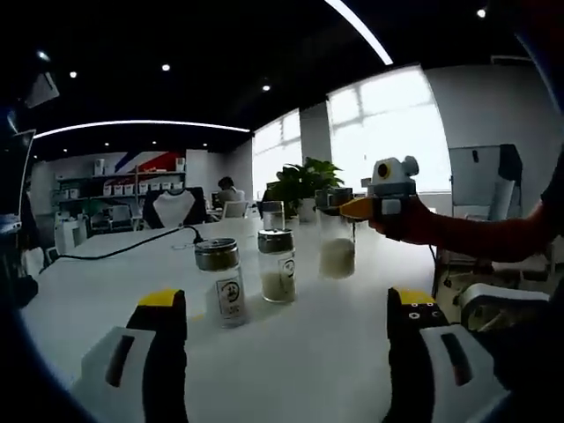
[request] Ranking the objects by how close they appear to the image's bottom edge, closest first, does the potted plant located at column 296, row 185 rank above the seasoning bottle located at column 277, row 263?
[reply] no
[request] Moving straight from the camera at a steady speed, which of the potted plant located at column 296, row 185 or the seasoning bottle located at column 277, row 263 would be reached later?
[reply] the potted plant
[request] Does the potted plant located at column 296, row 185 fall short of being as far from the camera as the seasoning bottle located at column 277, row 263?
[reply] no
